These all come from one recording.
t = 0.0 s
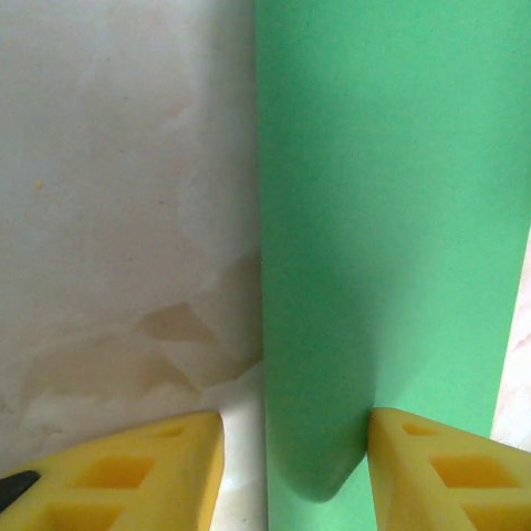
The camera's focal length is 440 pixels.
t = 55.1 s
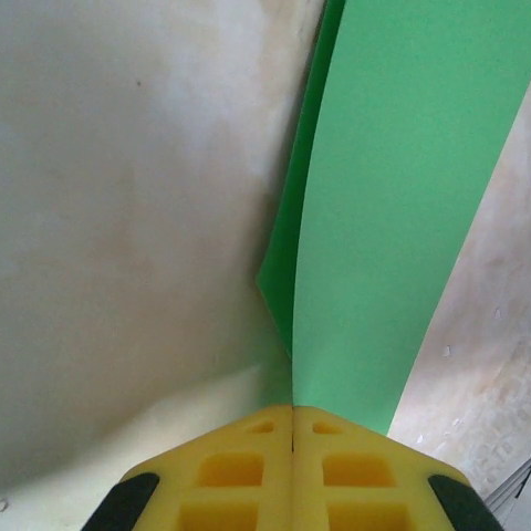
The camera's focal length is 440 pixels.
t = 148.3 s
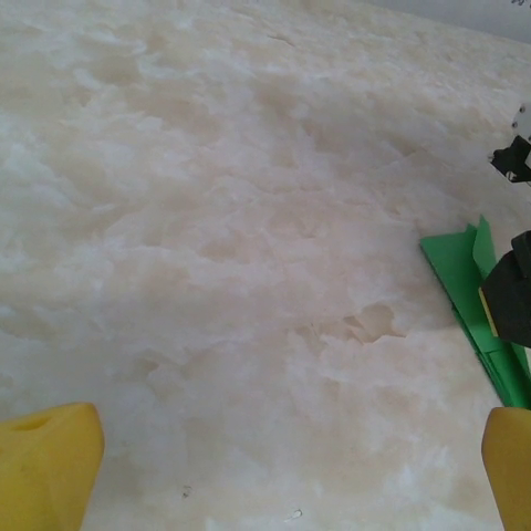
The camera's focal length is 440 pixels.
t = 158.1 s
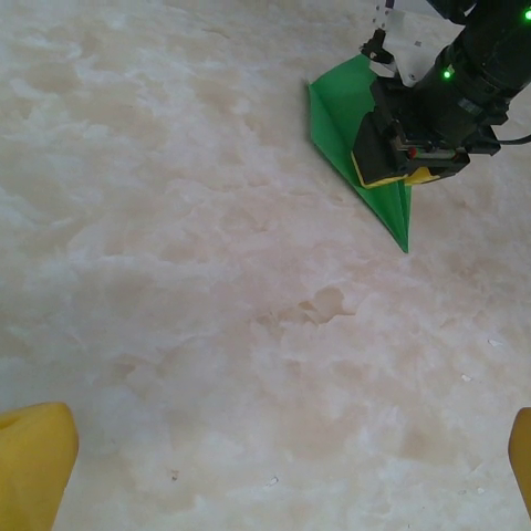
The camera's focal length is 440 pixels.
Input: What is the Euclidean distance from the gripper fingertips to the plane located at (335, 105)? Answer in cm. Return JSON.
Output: {"result_cm": 38.4}
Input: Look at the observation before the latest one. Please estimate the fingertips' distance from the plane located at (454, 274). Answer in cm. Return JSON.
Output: {"result_cm": 27.7}
